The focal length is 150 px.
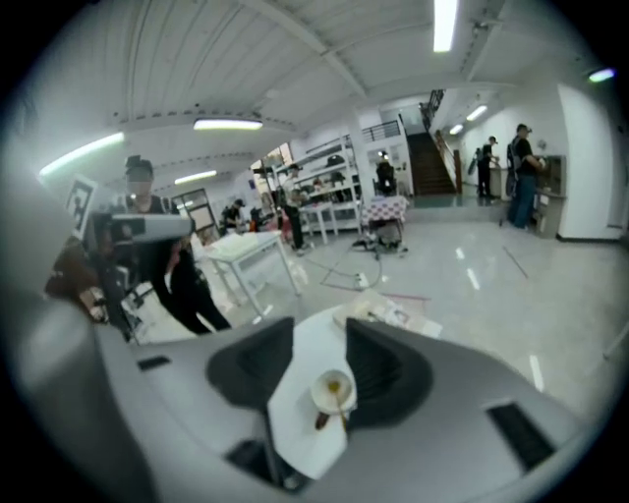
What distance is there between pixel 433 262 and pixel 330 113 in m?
3.561

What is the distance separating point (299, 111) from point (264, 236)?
10.195ft

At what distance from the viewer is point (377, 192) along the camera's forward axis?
4132mm

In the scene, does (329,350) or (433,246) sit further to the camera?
(433,246)

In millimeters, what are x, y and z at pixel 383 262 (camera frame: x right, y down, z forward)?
(860, 206, 1863)

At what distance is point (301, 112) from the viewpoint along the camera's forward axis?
2.623 metres

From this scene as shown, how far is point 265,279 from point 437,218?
3.540 m

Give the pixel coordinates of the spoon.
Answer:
(334, 386)

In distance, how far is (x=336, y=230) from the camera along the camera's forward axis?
327.2 cm

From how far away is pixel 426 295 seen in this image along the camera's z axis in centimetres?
117.5

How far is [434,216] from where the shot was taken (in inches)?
102.20

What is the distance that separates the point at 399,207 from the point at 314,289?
1.716 metres

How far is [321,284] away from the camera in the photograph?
70.51 inches

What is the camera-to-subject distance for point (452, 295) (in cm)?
105.1

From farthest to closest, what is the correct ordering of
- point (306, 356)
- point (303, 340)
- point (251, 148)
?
point (251, 148), point (303, 340), point (306, 356)

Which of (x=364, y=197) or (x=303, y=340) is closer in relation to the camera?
(x=303, y=340)

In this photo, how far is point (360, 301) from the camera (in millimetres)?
465

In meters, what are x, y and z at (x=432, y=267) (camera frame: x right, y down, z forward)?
(1.331, 0.239, 1.469)
